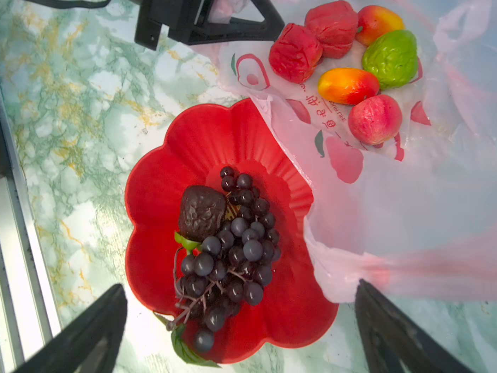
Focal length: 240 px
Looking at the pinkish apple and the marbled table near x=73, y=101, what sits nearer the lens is the pinkish apple.
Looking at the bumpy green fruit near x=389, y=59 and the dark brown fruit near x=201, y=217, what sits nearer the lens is the dark brown fruit.
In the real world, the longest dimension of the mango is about 7.9 cm.
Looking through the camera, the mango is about 31.5 cm away.
